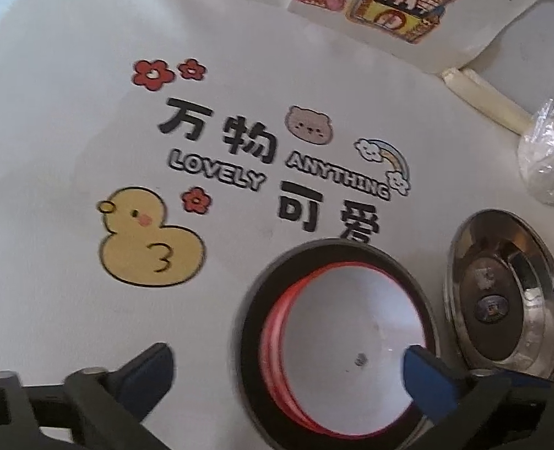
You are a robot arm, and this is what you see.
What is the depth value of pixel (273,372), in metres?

0.180 metres

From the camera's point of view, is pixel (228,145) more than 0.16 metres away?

yes

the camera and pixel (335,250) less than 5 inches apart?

no

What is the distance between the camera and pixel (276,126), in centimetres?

30.7 centimetres

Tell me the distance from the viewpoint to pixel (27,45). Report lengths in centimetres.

25.6 centimetres

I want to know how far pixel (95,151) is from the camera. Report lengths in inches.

9.8 inches

